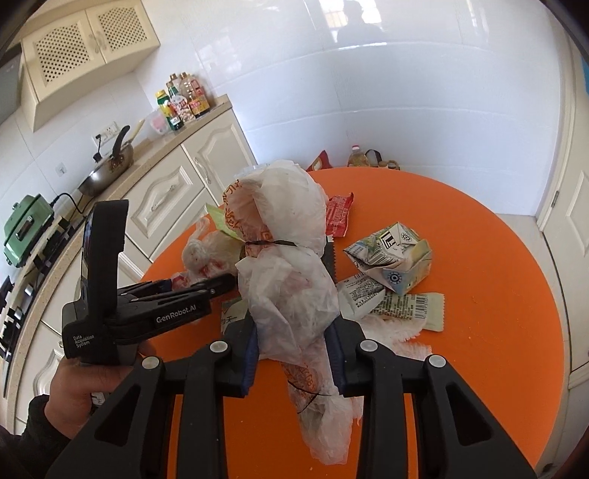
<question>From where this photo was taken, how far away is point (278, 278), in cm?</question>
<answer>9.7 cm</answer>
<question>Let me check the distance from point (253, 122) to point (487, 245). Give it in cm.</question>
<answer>110.8 cm</answer>
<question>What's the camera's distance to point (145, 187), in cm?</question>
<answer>64.4 cm</answer>
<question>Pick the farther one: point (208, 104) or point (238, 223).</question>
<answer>point (208, 104)</answer>
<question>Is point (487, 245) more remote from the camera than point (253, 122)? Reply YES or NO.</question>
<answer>NO</answer>
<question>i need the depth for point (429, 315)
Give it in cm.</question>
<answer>15.3 cm</answer>
